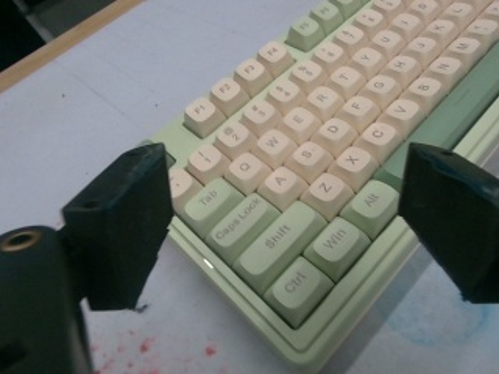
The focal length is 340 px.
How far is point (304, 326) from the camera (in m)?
0.124
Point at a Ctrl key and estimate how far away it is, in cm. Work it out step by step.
Location: (297, 292)
Opposite edges: (279, 313), (317, 269)
Span in pixels = sqrt((317 - 279)^2 + (313 - 269)^2) = 58 px
Actual span ≈ 2.1 cm
Depth = focal length * actual span / span in pixels = 340 * 2.1 / 58 = 12.3 cm
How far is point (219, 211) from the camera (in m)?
0.153
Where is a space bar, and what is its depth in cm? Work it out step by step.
Location: (446, 127)
Opposite edges: (444, 100), (472, 126)
Span in pixels = sqrt((472 - 444)^2 + (126 - 100)^2) = 38 px
Actual span ≈ 1.7 cm
Depth = focal length * actual span / span in pixels = 340 * 1.7 / 38 = 15.2 cm
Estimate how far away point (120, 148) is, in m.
0.239
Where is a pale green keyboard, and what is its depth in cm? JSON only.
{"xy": [389, 74], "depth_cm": 18.1}
